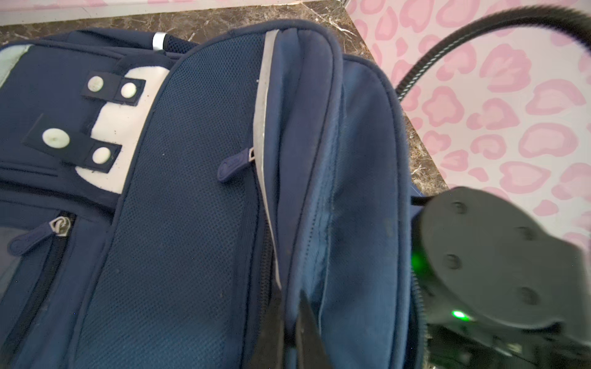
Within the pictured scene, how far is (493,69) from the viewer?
415mm

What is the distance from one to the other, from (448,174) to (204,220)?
64.9cm

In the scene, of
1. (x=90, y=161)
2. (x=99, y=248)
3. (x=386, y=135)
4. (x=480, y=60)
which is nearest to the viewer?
(x=386, y=135)

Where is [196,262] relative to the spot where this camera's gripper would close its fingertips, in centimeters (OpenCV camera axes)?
(-4.7, -1.2, 1.5)

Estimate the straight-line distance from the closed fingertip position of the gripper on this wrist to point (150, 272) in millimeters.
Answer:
78

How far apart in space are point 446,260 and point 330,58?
10.0 centimetres

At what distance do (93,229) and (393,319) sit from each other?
18.2cm

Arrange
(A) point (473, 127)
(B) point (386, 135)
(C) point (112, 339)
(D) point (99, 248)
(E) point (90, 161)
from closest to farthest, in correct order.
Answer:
(B) point (386, 135) → (C) point (112, 339) → (D) point (99, 248) → (E) point (90, 161) → (A) point (473, 127)

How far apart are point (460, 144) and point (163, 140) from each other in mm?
630

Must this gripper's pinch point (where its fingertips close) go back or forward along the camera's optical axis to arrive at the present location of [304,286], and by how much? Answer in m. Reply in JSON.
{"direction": "back", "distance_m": 0.017}

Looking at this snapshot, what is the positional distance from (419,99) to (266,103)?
57.8 cm

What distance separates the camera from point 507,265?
88mm

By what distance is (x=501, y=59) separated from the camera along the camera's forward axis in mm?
402

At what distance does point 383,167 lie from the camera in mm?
84

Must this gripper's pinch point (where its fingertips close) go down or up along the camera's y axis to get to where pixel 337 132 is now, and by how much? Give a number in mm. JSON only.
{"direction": "up", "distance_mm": 72}

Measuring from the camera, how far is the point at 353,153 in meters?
0.091

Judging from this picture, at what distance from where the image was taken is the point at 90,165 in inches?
6.04

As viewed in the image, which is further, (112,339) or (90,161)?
(90,161)

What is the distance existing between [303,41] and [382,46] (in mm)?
570

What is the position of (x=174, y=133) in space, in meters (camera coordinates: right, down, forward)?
(-0.079, -0.033, 0.144)

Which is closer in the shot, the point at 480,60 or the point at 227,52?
the point at 227,52

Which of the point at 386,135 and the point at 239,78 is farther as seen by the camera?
the point at 239,78

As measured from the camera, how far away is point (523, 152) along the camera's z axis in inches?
16.99

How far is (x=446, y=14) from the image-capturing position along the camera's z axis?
435 millimetres

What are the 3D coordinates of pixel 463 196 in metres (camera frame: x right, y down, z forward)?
(0.086, 0.006, 0.101)

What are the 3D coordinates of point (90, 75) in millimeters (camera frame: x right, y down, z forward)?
(-176, -91, 184)

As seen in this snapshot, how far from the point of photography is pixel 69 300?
0.122 meters
